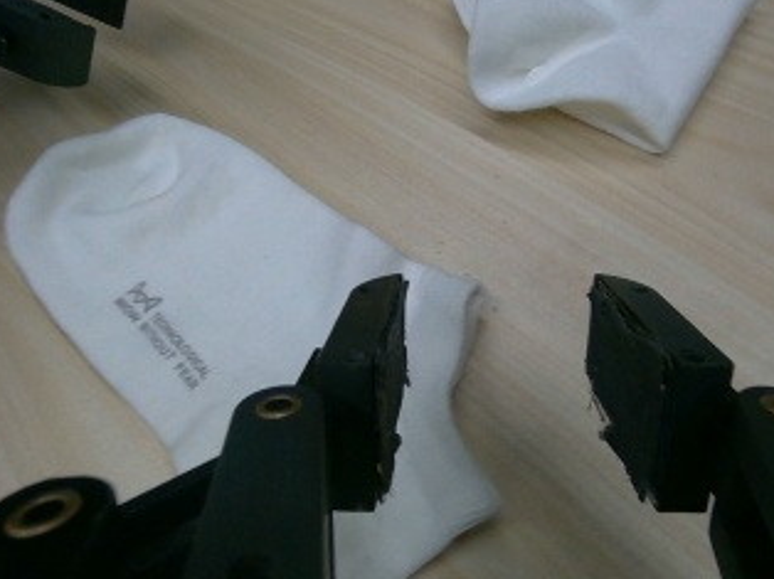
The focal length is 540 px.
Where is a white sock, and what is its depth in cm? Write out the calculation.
Position in the image: (605, 55)
Edge pixels: (469, 70), (713, 70)
Span in pixels = 713 − 469 = 244 px
True span ≈ 8.0 cm
Distance = focal length × true span / span in pixels = 540 × 8.0 / 244 = 17.7 cm
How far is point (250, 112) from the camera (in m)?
0.20
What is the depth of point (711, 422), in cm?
6.7
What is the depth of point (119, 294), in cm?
16.4
